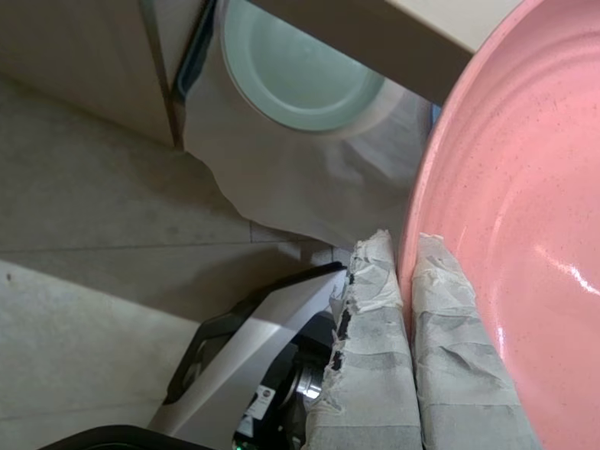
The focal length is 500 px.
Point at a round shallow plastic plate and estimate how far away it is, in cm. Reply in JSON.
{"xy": [306, 85], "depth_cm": 58.8}
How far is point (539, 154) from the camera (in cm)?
16.2
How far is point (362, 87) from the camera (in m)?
0.600
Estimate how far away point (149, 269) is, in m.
1.002
